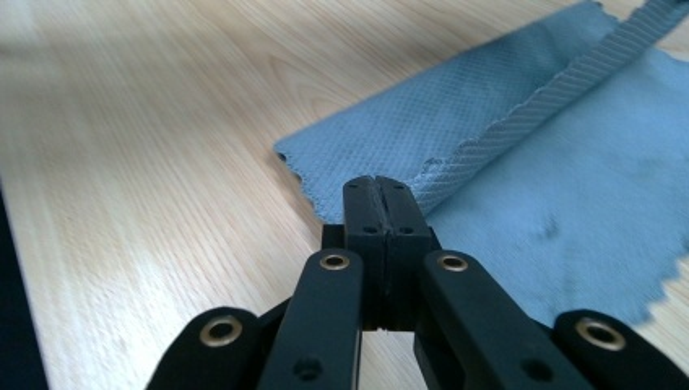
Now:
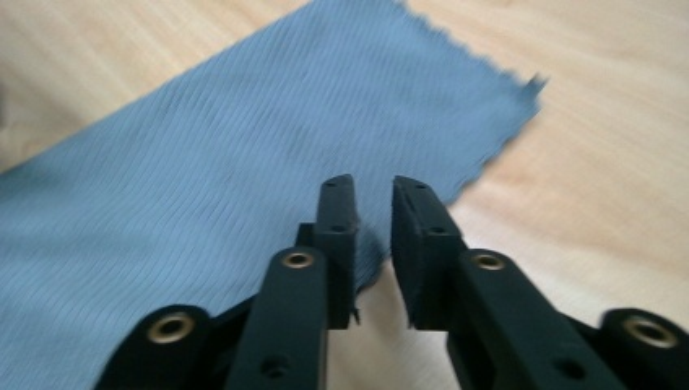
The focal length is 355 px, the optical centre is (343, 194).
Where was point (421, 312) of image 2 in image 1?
on the gripper
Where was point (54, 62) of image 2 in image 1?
[315, 48]
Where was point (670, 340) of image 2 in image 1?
on the gripper
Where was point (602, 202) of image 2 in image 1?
out of view
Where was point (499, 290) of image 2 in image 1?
on the gripper
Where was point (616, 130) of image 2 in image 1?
out of view
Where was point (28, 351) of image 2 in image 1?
hidden
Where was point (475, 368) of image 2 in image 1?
on the gripper
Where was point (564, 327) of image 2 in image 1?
on the gripper
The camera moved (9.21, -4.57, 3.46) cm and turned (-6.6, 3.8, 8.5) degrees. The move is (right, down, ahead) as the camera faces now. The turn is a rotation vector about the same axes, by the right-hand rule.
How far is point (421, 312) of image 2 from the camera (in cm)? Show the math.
Match in image 1: it moves with the camera, so can't triangulate
Depth by eye ≈ 7.5 cm
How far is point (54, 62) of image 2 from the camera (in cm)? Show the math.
Match in image 1: (315, 48)
Lens distortion: small
With the camera's turn undone = (315, 48) rotated by (6.6, -3.8, -8.5) degrees = (263, 4)
Shift in x = 263 - 54 = 209 px
Pixels from centre = 263 - 343 = -80 px
Depth = (focal length · move right - pixels from centre · move ahead) / shift = (355 · 9.21 - (-80) · 3.46) / 209 = (3269.55 - (-276.8)) / 209 = 3546.35 / 209 = 17.0 cm
